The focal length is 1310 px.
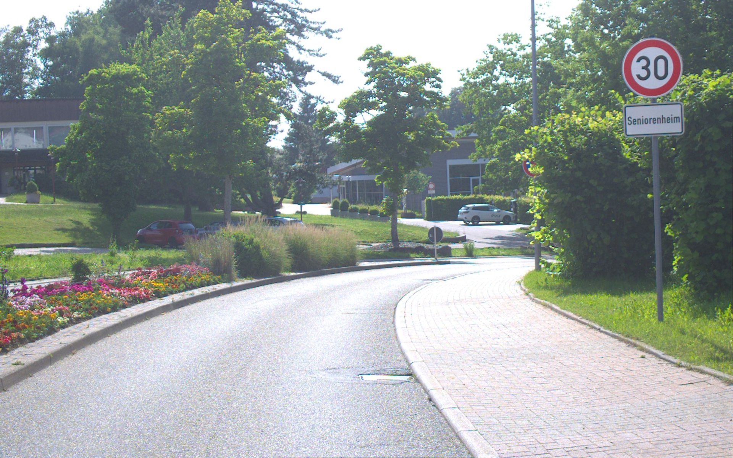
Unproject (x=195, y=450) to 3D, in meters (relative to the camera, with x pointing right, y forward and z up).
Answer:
(-1.09, 8.44, -1.45)

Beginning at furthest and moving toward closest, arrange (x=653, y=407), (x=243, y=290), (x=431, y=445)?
(x=243, y=290)
(x=653, y=407)
(x=431, y=445)

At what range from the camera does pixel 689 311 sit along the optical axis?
1523 cm

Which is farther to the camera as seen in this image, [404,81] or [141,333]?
[404,81]

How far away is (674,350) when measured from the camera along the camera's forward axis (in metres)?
12.0

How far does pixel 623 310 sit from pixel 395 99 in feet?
147

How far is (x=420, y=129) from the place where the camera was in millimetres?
59419

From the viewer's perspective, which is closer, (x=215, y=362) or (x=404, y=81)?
(x=215, y=362)

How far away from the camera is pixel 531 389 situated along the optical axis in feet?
36.1

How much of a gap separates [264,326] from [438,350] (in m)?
4.24

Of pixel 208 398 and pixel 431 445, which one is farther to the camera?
pixel 208 398

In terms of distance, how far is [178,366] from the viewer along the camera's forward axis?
13.2 m

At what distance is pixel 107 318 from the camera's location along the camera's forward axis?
17563 millimetres

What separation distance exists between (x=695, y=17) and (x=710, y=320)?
14.3 m

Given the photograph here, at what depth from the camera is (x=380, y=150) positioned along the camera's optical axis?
58380 mm

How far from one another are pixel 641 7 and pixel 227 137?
19679mm

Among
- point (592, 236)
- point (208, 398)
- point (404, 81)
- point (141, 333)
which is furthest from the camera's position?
point (404, 81)

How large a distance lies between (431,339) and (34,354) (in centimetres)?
476

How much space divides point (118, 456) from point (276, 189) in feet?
212

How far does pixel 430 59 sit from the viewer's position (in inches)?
2400

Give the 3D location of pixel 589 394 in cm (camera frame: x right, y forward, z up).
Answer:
(179, 1038, -134)

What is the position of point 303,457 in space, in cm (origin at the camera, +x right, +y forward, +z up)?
(-38, 823, -146)

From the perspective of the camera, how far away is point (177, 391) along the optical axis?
1139cm
